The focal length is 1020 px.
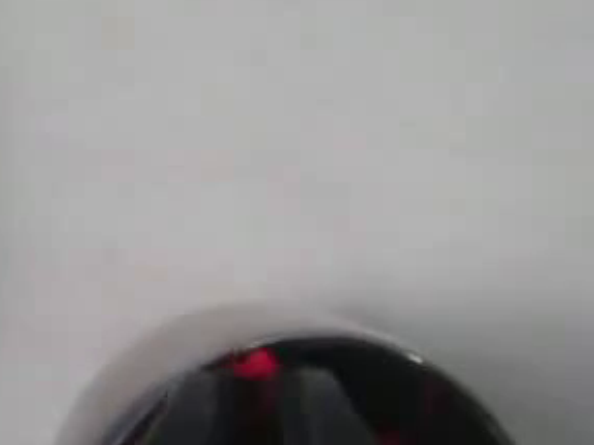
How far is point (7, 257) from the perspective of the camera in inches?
8.09

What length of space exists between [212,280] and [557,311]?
0.078 meters

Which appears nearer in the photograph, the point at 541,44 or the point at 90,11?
the point at 90,11

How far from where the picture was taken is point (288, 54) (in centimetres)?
22.2

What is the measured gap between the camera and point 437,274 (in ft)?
0.739

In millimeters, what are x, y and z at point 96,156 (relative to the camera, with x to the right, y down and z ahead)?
(-42, -14, 211)

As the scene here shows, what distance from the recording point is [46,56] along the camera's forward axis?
21.0 centimetres

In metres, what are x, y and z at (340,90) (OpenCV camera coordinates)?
(0.010, -0.029, 0.224)

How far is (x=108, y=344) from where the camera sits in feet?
0.684

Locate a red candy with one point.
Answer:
(255,365)

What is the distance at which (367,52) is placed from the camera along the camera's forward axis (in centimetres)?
22.6

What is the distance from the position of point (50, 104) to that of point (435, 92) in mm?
85

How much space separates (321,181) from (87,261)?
2.08 inches

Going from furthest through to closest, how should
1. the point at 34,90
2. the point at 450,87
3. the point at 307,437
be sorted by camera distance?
the point at 450,87
the point at 34,90
the point at 307,437

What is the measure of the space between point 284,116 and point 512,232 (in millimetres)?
57

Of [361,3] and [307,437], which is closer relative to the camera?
[307,437]

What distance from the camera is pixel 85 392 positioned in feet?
0.677

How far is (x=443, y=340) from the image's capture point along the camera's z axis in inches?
8.82
